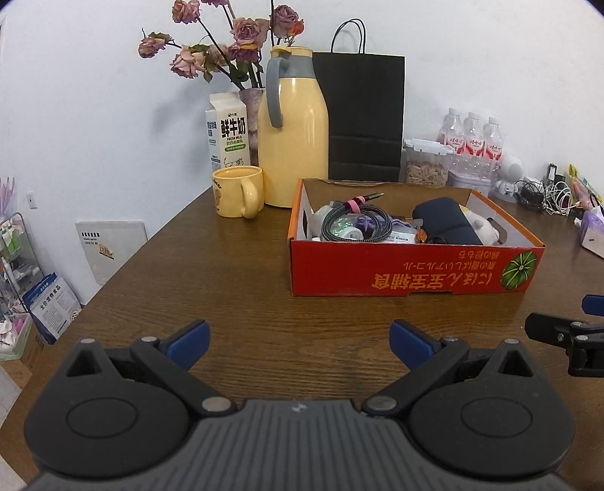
1. How far away from the viewer does point 230,90 sit? Tell me briefly.
66.2 cm from the camera.
2. How far off is point 140,191 from whoever took this picture? Answer in a sentence.
I'd estimate 84.3 cm.
3. What's the z-distance of point 463,296 from the camera? Answer in a sentence.
The camera is 29.7 cm from point 463,296.
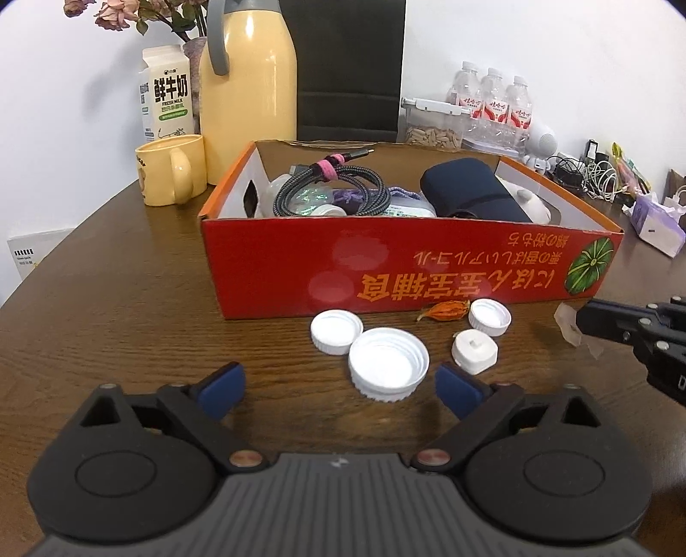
4. How far away from the viewer does point 125,401 sit? Tell me briefly.
7.4 cm from the camera.
5. How far off is point 374,447 from whoever took this picture? Answer in a sentence.
I'd estimate 13.3 cm.
6. What's the z-distance of point 179,351 from the camera? Answer in a sentence.
The camera is 17.2 cm from point 179,351.
